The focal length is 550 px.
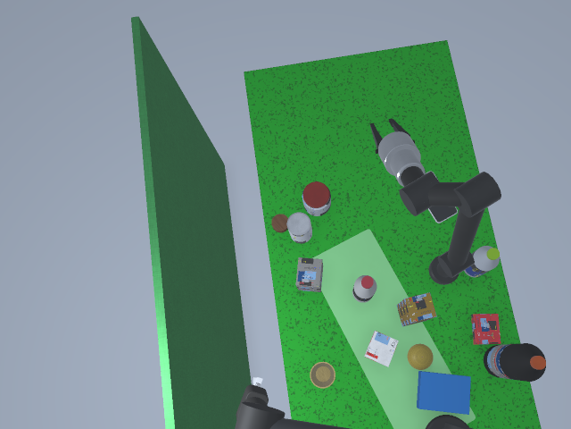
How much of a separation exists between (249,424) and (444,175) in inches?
36.22

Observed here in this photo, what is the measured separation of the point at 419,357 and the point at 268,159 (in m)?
0.731

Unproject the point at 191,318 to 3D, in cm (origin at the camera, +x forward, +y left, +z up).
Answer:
(151.1, 25.2, -27.9)

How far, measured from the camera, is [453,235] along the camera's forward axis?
124.2 centimetres

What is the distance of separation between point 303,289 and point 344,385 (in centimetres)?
28.8

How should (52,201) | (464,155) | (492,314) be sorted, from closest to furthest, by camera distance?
(492,314)
(464,155)
(52,201)

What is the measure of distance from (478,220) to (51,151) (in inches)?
86.13

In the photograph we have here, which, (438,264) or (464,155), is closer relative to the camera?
(438,264)

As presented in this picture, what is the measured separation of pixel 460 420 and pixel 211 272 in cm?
90.5

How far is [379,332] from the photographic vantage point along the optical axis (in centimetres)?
155.4

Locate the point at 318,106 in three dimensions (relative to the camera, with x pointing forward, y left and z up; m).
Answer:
(1.740, -0.105, 0.338)

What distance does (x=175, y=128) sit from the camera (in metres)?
1.692

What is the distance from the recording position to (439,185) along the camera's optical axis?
1072mm

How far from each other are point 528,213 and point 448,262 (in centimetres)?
124.4

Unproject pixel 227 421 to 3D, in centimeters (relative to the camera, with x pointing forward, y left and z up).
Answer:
(176.1, 18.0, -65.0)

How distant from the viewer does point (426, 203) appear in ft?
3.543

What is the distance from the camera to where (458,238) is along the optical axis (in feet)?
3.997

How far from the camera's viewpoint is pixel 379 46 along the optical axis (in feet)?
8.786

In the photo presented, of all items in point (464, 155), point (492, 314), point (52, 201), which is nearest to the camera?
point (492, 314)

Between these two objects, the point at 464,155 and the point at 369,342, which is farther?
the point at 464,155

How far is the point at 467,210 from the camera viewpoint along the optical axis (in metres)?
1.043

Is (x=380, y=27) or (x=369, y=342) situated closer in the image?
(x=369, y=342)

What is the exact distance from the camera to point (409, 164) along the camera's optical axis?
1.146 m
